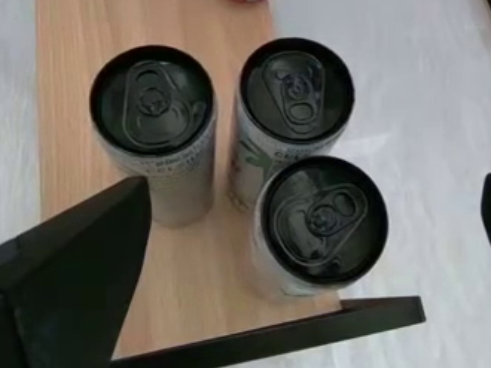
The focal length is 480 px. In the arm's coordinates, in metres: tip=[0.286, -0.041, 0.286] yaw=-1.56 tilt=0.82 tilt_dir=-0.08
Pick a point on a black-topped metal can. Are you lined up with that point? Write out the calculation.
Black-topped metal can: pixel (320, 224)
Spot straight below the gripper: (272, 277)
Gap right in the picture ≈ 0.019 m
Gap up in the picture ≈ 0.020 m
Picture right, in the arm's axes = (cos(yaw), sin(yaw)) = (cos(-1.56), sin(-1.56)) = (0.011, -1.000)
Picture up, in the arm's axes = (-sin(yaw), cos(yaw)) = (1.000, 0.011)
Move = gap right × picture right + gap up × picture up = 0.019 × (0.011, -1.000) + 0.020 × (1.000, 0.011) = (0.020, -0.019) m
Goal = tip + move = (0.286, -0.041) + (0.020, -0.019) = (0.306, -0.060) m
Distance to move = √(0.020² + (-0.019)²) = 0.028 m
Lined up (within 0.02 m)? 0.028 ≥ 0.02, so no
